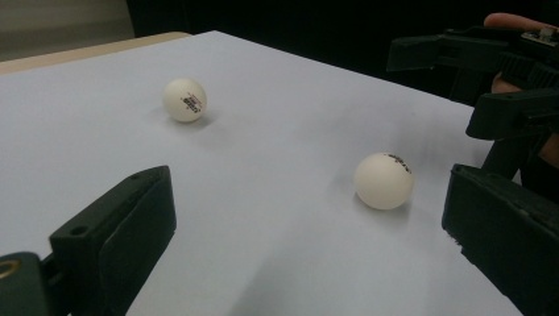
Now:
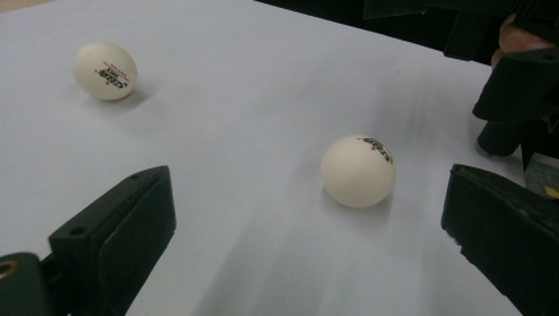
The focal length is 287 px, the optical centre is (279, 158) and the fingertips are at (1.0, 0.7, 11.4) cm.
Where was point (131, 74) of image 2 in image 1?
[203, 103]
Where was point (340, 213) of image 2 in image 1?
[368, 216]
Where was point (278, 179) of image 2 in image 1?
[318, 187]
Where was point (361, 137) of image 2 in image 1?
[387, 153]
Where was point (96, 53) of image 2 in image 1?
[183, 85]
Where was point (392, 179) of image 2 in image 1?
[411, 186]
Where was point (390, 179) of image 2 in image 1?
[410, 186]
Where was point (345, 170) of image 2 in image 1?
[374, 177]
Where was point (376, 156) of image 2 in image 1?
[398, 167]
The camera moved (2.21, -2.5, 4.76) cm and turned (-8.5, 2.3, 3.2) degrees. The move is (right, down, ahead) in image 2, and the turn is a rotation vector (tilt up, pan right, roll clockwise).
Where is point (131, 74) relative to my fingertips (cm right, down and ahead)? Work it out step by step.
Same point in image 1: (203, 103)
Lens distortion: small
Corrected for the turn = (203, 103) rotated by (8.5, -2.3, -3.2) degrees = (183, 61)
Shift in x = 183 - 131 = 52 px
Pixels from centre = 183 - 279 = -96 px
Depth = (focal length · move right - pixels from centre · move ahead) / shift = (287 · 2.21 - (-96) · 4.76) / 52 = (634.27 - (-456.96)) / 52 = 1091.23 / 52 = 21.0 cm
Right of the camera ≈ -11.0 cm
Down from the camera ≈ -6.2 cm
From the fingertips = (right, down, depth) - fingertips = (-11.0, -6.2, 21.0) - (1.0, 0.7, 11.4) = (-12.0, -6.9, 9.6) cm
If I closed now, would that point be between the fingertips? no
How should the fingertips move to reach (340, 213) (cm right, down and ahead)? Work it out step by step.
Same point in image 1: (368, 216)
Lens distortion: small
Corrected for the turn = (368, 216) rotated by (8.5, -2.3, -3.2) degrees = (356, 168)
Shift in y = 168 - 213 = -45 px
Pixels from centre = 168 - 158 = 10 px
Depth = (focal length · move down - pixels from centre · move ahead) / shift = (287 · (-2.5) - 10 · 4.76) / (-45) = (-717.5 - 47.6) / (-45) = -765.1 / (-45) = 17.0 cm
Right of the camera = (x - centre x) · depth / focal length = (340 - 279) · 17.0 / 287 = 3.6 cm
Down from the camera = (y - centre y) · depth / focal length = (213 - 158) · 17.0 / 287 = 3.3 cm
From the fingertips = (right, down, depth) - fingertips = (3.6, 3.3, 17.0) - (1.0, 0.7, 11.4) = (2.6, 2.6, 5.6) cm
If I closed now, would that point be between the fingertips? no
